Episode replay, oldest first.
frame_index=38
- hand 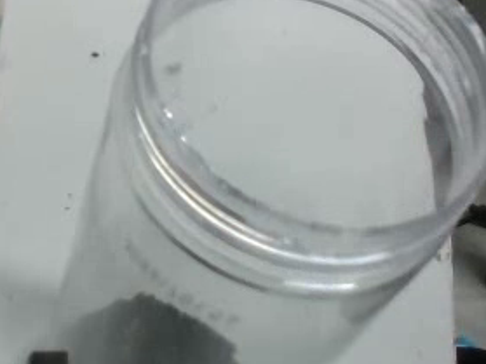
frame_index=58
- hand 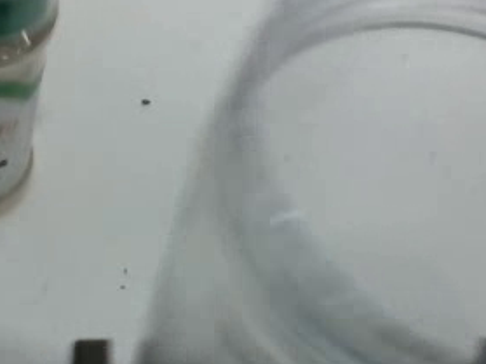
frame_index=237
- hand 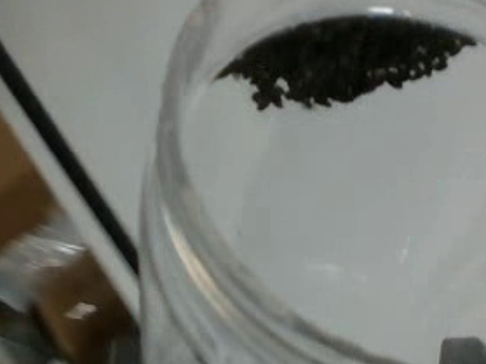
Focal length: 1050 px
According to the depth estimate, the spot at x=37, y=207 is 127.1cm from the camera.
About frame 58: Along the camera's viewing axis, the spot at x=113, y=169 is 32.1cm out.
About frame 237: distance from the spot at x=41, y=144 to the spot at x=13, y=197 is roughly 22.6cm
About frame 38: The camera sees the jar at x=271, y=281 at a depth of 17.7cm.
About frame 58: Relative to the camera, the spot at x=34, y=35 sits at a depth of 24.4cm.
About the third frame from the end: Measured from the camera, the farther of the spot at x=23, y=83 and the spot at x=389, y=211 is the spot at x=23, y=83.
